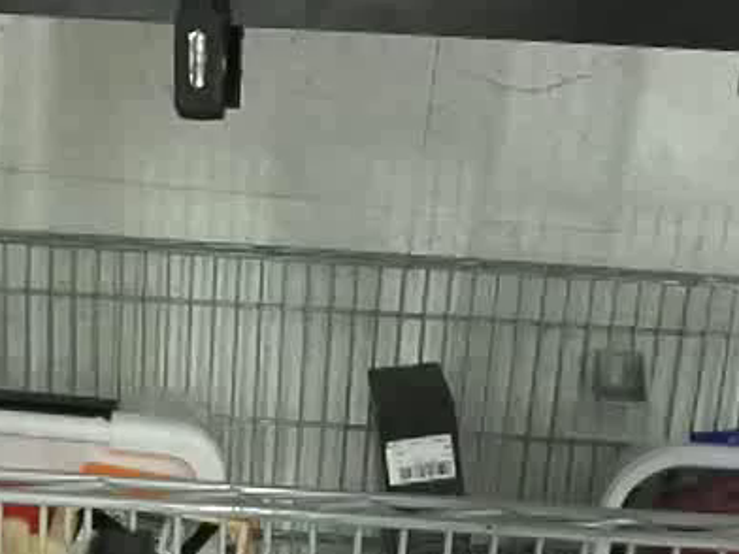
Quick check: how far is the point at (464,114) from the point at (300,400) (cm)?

29

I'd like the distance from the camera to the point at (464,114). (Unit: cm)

125

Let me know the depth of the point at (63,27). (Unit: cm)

123

